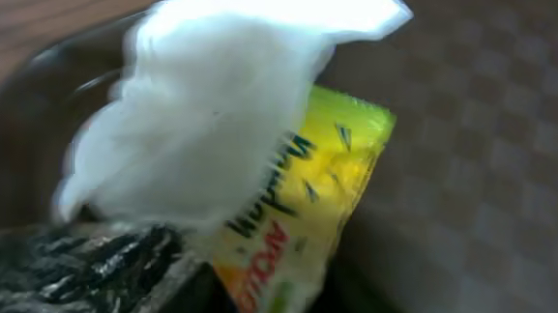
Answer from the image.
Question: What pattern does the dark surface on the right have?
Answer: It has a checkered pattern of lighter and darker squares.

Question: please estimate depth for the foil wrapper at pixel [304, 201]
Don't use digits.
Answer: ten centimetres

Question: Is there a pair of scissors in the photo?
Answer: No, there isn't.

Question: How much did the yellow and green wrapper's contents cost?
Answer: Can't tell from the photo.

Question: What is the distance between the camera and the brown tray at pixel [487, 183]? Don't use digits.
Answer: eleven centimetres

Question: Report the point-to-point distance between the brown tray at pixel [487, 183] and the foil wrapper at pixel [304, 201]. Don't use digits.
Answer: six centimetres

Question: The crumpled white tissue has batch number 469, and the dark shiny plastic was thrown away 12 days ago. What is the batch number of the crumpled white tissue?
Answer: The batch number of the crumpled white tissue is 469.

